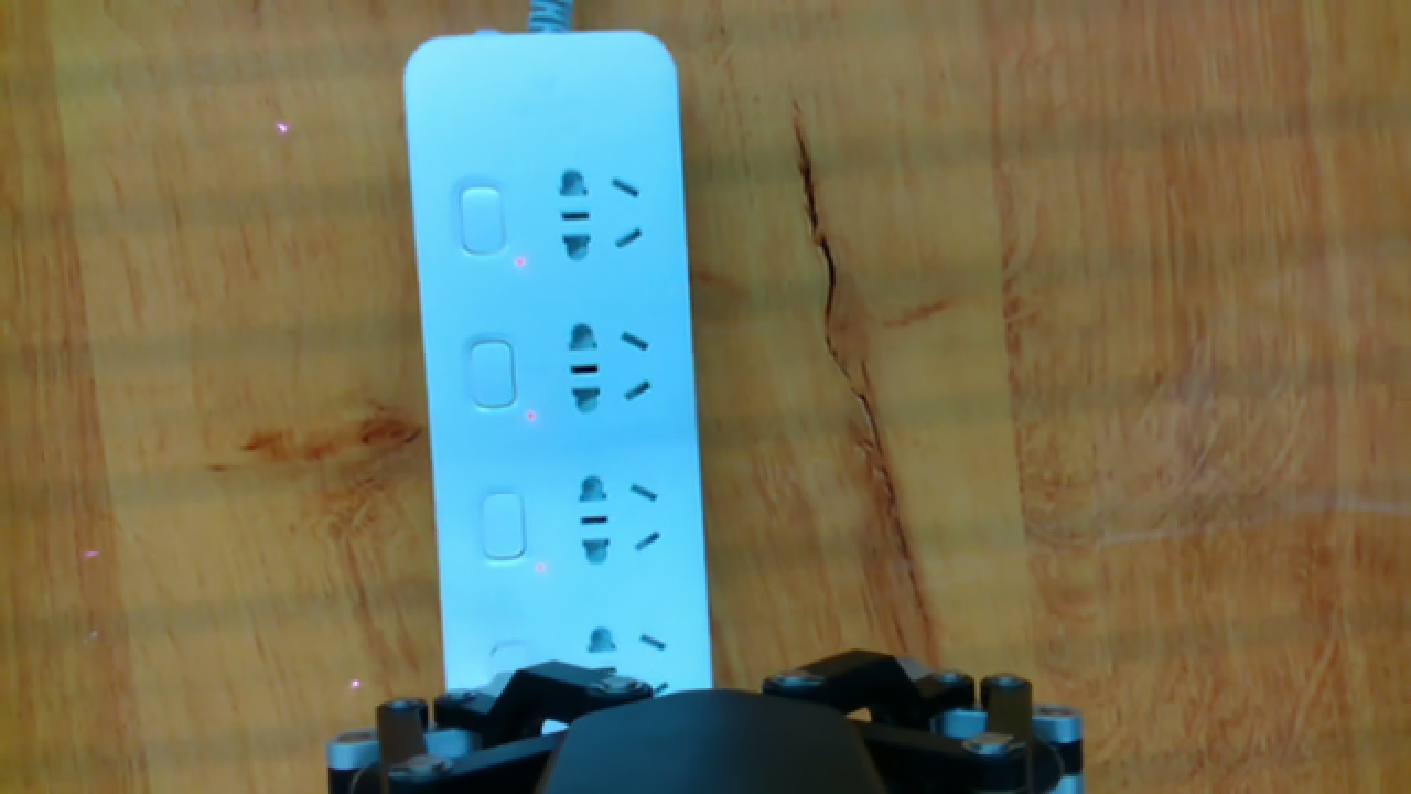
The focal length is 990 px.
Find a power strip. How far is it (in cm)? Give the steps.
Location: (541, 111)
Opposite edges: (426, 370), (692, 355)
Size in the image = sqrt((692 - 426)**2 + (370 - 355)**2) = 266 px
Physical size ~ 7.3 cm
Depth = focal length * physical size / size in the image = 990 * 7.3 / 266 = 27.2 cm
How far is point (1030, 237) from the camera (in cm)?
31.2
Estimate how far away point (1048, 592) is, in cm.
31.7
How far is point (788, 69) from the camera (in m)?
0.304
